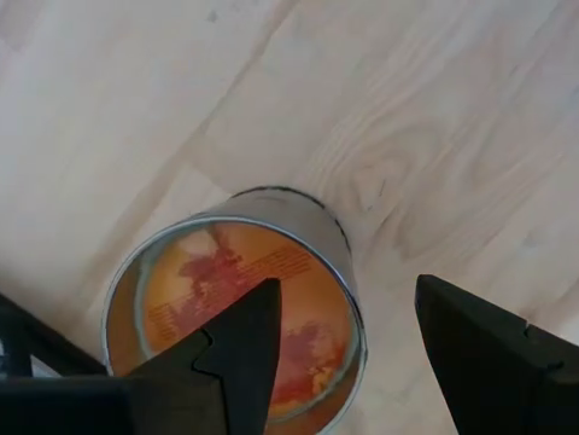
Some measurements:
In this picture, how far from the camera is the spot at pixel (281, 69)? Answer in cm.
17.7cm

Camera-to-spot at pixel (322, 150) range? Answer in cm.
18.2cm

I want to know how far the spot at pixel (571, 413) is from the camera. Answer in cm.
4.9cm

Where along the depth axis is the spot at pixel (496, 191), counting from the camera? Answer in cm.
17.8cm

